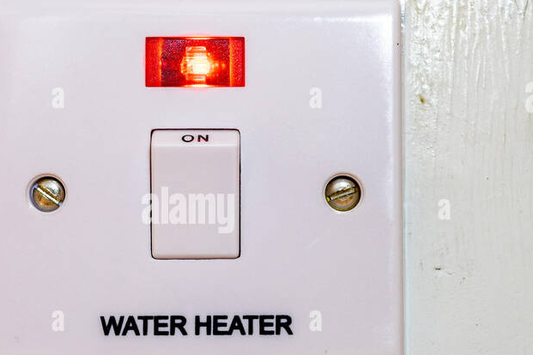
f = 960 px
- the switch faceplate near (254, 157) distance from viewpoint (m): 0.200
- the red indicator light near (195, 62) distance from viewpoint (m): 0.201
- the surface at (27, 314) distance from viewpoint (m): 0.200
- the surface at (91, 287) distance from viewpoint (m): 0.200
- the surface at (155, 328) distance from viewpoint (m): 0.199
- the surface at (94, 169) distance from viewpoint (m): 0.200
